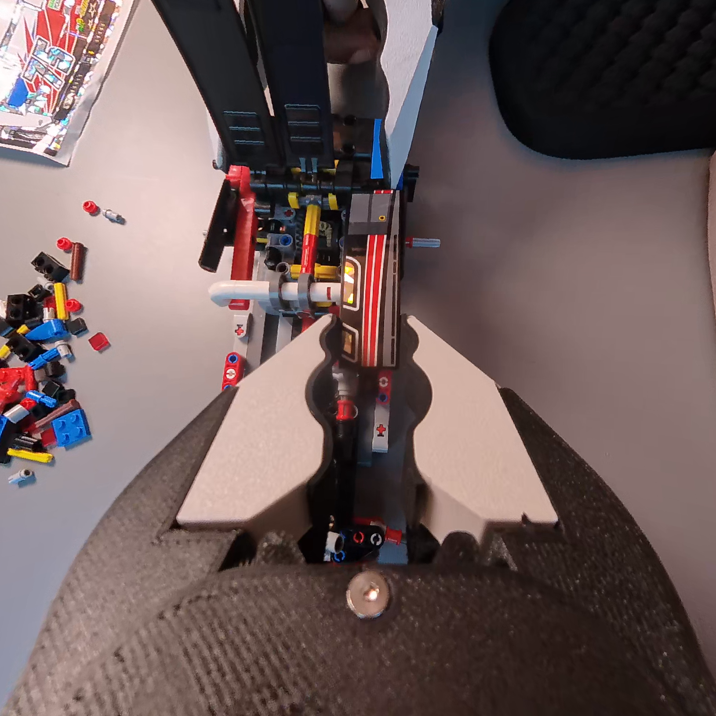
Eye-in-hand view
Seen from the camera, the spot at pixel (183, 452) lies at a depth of 78 millimeters.
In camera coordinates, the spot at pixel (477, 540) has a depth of 63 millimeters.
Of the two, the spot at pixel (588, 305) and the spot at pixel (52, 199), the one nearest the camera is the spot at pixel (588, 305).
